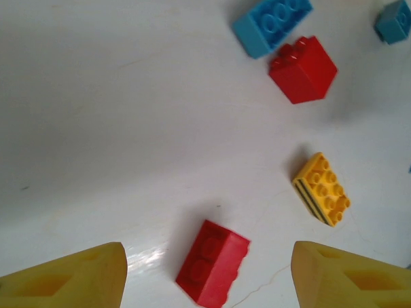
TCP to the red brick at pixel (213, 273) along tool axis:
44 mm
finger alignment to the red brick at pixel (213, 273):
right by 4 mm, then down by 61 mm
